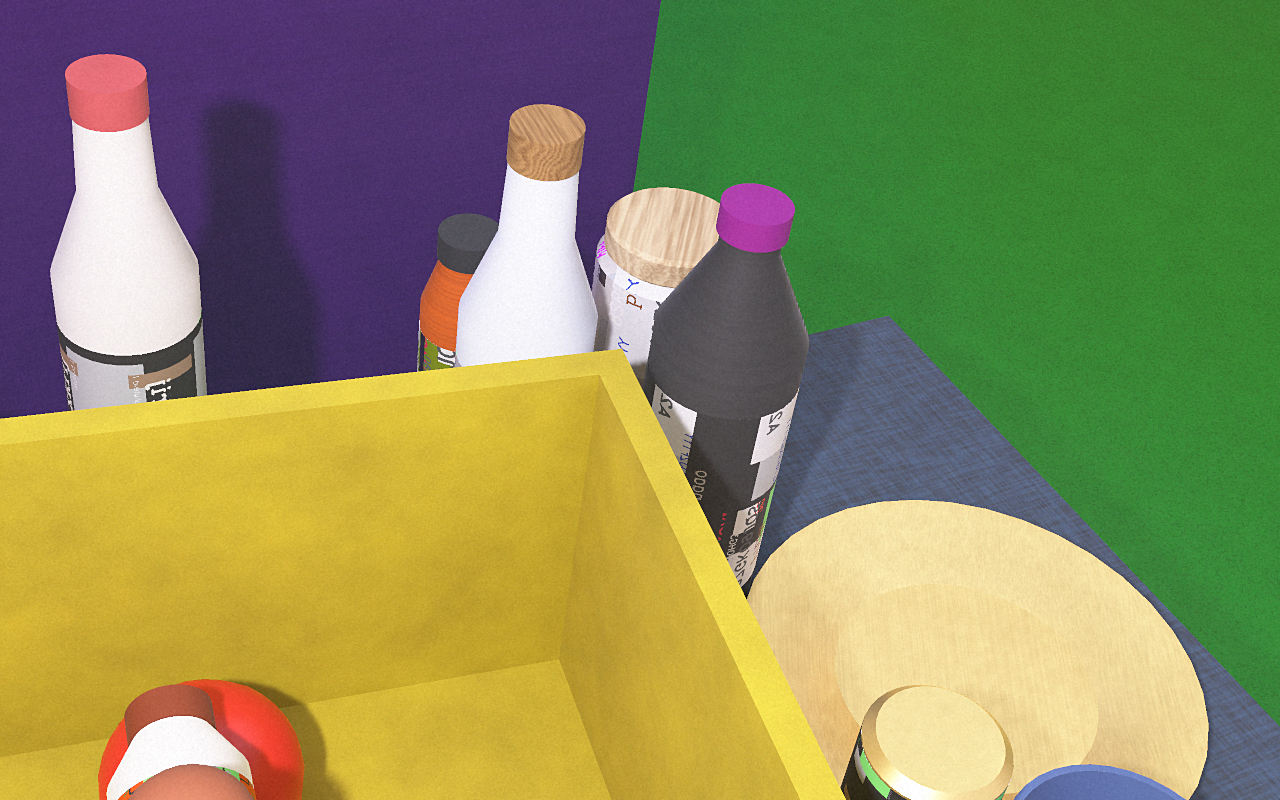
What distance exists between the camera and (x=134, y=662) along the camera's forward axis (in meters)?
0.640

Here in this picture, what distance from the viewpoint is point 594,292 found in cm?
75.0

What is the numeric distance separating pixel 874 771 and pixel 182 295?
0.344 m

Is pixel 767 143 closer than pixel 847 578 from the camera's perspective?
No

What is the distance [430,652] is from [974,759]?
251mm

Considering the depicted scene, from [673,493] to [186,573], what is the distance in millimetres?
193

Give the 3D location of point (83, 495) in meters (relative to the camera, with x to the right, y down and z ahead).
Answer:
(-0.198, 0.034, 0.576)

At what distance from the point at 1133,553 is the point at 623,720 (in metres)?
1.417

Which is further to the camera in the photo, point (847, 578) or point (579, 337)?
point (847, 578)

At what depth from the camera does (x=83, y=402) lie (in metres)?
0.698

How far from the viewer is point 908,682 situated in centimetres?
74.2

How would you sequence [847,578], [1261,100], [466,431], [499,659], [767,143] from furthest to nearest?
[1261,100] → [767,143] → [847,578] → [499,659] → [466,431]

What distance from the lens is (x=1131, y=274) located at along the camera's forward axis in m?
2.387

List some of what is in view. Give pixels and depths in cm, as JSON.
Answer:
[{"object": "bottle", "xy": [122, 254], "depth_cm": 65.3}]

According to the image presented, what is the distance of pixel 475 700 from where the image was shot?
0.702 m

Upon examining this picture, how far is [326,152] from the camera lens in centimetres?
110.1

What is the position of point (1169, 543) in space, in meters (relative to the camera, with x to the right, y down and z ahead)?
(0.638, 0.173, 1.948)

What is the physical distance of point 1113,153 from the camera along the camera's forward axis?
2655 millimetres
